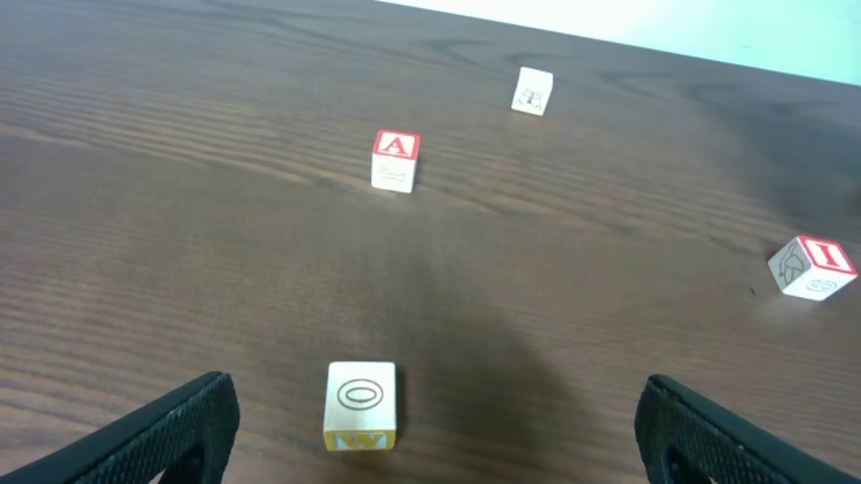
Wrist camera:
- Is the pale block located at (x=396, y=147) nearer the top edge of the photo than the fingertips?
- Yes
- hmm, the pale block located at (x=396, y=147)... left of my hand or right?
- Left
